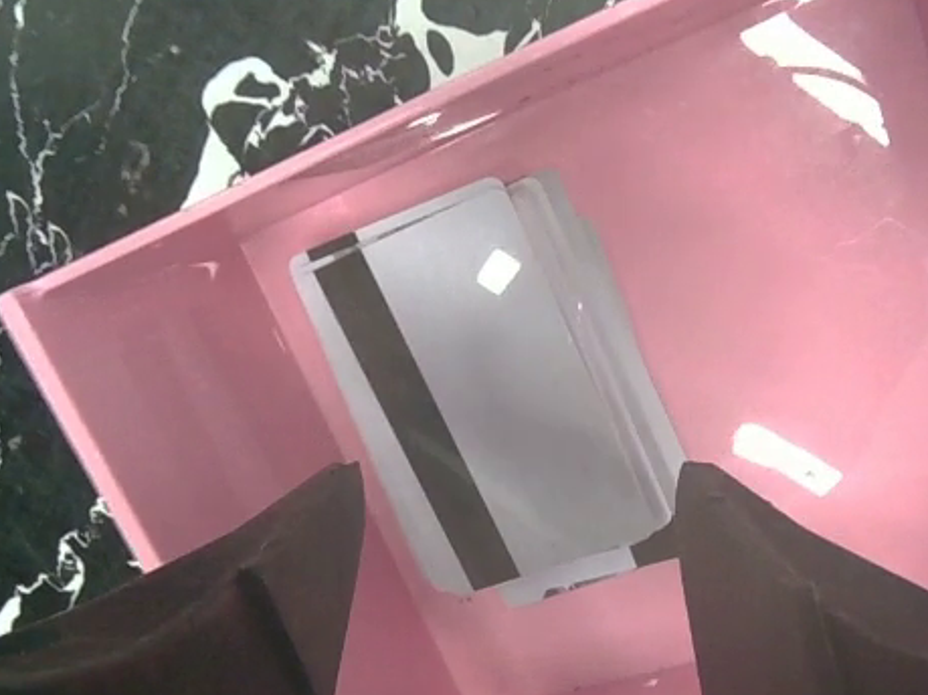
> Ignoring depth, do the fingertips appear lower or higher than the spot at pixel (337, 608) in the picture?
The fingertips are higher in the picture.
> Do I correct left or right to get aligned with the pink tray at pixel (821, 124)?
Right, I think.
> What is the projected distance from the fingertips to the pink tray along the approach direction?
It's 7.5 centimetres.
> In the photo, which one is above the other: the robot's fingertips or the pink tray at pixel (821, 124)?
The pink tray at pixel (821, 124) appears above the robot's fingertips in the photo.
